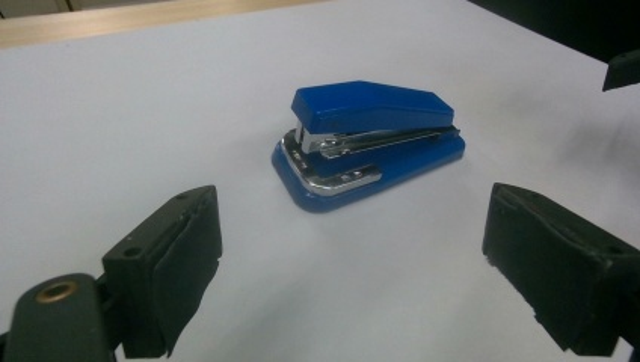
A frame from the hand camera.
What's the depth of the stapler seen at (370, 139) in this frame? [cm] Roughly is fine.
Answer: 20 centimeters
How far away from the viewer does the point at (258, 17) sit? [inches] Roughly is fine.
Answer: 14 inches
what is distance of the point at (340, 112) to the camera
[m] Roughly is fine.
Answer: 0.16 meters
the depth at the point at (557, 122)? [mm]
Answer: 300 millimeters
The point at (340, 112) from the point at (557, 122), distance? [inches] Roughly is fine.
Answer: 10 inches
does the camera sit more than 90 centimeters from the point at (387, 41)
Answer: no
